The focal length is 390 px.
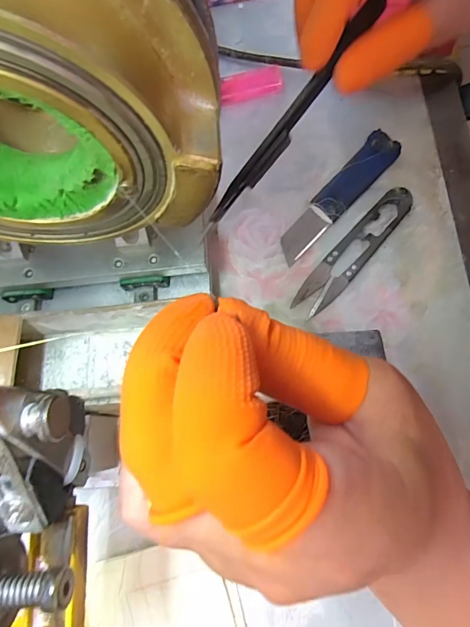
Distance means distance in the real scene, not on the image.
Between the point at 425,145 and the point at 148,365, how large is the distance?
26.4 centimetres

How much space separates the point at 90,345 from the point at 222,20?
282 mm

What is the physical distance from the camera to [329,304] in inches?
9.45

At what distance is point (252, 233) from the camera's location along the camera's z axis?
10.17 inches

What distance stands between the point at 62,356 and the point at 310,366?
0.573 feet

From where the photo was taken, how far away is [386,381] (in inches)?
4.05

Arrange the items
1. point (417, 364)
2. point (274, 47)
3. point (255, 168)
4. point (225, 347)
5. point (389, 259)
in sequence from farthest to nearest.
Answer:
point (274, 47) → point (389, 259) → point (417, 364) → point (255, 168) → point (225, 347)

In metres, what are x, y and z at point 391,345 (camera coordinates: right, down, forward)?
(0.093, 0.019, 0.230)

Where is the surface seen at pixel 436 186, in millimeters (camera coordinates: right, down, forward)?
(133, -84, 254)

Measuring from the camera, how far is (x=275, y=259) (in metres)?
0.25

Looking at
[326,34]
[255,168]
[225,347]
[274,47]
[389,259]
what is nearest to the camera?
[225,347]

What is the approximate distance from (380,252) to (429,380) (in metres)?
0.08

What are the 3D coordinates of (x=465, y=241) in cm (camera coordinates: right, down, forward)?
(14.4, -4.5, 24.2)

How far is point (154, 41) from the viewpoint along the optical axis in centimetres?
10.0

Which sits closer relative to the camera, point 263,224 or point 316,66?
point 316,66

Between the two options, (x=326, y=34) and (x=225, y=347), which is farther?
(x=326, y=34)

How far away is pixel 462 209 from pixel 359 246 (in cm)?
7.1

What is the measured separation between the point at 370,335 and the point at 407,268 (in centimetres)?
5.3

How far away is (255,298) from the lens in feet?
0.81

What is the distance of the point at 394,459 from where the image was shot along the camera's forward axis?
90 mm

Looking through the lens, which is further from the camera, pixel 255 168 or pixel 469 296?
pixel 469 296

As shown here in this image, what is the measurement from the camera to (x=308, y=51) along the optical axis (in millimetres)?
170

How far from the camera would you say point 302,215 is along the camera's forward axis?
25.6 cm
